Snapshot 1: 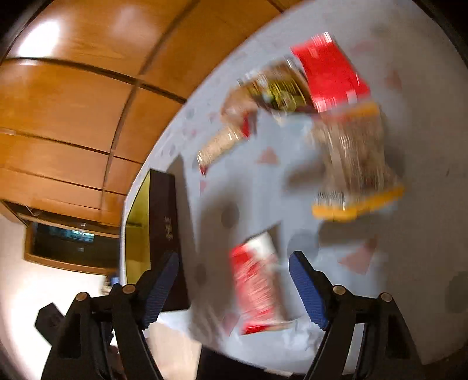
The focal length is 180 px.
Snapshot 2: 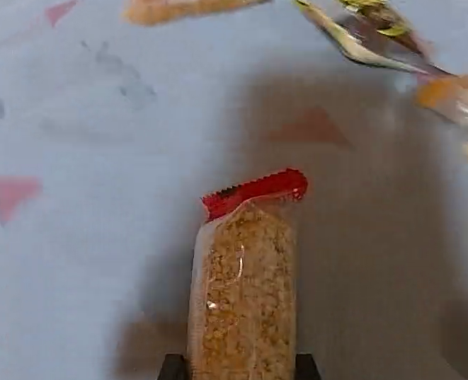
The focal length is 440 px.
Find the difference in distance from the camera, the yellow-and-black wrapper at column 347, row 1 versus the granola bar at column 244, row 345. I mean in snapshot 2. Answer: Roughly 82 mm.
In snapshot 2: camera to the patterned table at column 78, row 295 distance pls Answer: Close to 140 mm.
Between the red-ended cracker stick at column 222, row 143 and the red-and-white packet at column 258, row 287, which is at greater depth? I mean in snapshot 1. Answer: The red-ended cracker stick is deeper.
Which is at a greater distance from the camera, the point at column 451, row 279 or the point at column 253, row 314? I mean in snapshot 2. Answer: Looks like the point at column 451, row 279.
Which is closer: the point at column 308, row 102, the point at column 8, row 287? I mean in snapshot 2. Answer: Going with the point at column 8, row 287.
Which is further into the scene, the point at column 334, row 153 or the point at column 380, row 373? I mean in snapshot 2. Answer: That would be the point at column 334, row 153.
